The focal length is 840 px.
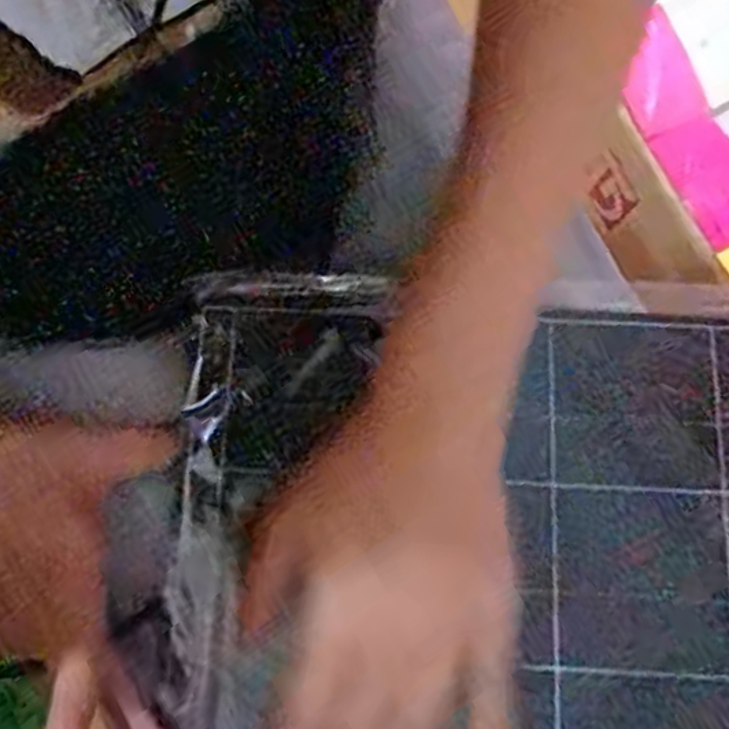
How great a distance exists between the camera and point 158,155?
34.3 centimetres

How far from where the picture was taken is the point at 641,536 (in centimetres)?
33.4

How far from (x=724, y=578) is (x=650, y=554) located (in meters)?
0.028

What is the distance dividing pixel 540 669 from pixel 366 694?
6.8 cm

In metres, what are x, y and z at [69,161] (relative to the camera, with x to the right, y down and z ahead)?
(-0.124, -0.086, 0.343)

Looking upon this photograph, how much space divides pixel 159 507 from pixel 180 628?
4.5 centimetres

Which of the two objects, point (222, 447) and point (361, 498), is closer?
point (361, 498)

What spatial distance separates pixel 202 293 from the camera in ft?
1.153

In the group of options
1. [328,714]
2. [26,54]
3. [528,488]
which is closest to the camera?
[26,54]

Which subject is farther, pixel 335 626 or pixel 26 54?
pixel 335 626

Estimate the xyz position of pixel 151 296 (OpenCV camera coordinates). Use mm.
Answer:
(-91, -30, 354)

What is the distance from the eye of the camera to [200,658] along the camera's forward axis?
0.329 metres

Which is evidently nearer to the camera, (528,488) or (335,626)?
(335,626)

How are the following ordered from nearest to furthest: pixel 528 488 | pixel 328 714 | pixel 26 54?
1. pixel 26 54
2. pixel 328 714
3. pixel 528 488

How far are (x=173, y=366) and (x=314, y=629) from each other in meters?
0.121

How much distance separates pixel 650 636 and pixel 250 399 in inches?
6.94

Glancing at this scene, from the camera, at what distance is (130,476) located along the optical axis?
1.133ft

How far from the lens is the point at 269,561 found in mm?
311

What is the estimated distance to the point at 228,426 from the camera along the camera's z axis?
348 mm

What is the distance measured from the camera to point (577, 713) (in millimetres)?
324

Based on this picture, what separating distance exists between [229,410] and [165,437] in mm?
29

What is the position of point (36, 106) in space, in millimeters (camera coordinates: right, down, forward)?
(-94, -74, 232)

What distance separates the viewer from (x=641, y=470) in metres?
0.338
